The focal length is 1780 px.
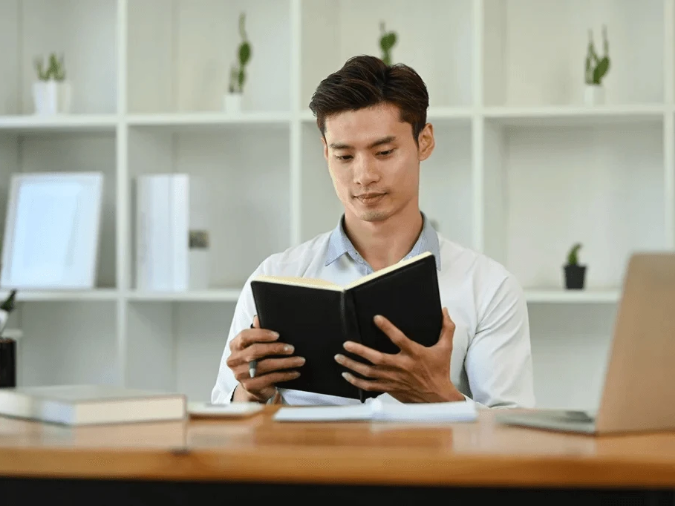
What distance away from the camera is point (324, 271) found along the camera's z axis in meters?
4.19

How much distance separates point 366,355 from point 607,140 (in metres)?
2.97

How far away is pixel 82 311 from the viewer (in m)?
6.47

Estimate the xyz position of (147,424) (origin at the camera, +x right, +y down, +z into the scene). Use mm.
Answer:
(-263, 238, 2470)

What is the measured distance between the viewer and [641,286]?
2.22 metres

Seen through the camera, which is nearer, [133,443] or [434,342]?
[133,443]

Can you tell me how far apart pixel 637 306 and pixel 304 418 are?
565 mm

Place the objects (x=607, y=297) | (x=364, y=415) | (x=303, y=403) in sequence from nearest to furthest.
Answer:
1. (x=364, y=415)
2. (x=303, y=403)
3. (x=607, y=297)

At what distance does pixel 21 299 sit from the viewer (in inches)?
227

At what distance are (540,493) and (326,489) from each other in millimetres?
248

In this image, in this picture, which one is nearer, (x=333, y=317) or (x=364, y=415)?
(x=364, y=415)

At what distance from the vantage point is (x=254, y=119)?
555 cm

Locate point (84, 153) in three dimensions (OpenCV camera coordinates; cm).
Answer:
(-91, -36, 643)

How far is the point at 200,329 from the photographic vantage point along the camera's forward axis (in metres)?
6.30

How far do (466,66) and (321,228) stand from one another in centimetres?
76

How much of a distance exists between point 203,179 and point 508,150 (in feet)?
3.59

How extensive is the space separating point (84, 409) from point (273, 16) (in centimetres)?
390

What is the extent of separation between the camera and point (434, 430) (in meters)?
2.36

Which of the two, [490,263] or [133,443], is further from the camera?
[490,263]

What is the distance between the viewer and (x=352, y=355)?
10.3 feet

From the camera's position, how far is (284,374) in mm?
3236

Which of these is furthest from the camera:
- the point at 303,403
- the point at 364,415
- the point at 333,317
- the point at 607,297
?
the point at 607,297

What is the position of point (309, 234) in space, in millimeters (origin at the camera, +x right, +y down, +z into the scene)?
(-88, -59, 5526)
